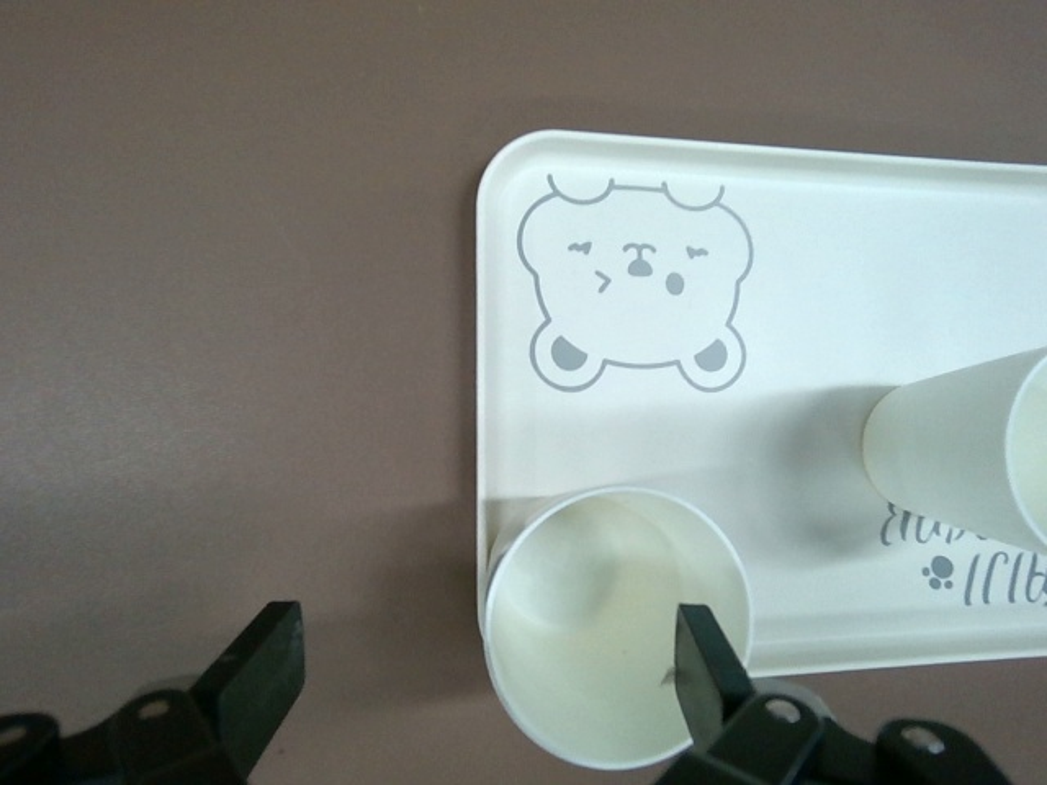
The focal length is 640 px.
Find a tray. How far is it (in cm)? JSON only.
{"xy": [699, 311], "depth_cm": 27.1}
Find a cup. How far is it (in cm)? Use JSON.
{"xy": [591, 579], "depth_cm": 25.6}
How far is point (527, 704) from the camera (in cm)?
20.0
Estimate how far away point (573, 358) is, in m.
0.261
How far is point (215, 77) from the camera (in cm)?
24.9
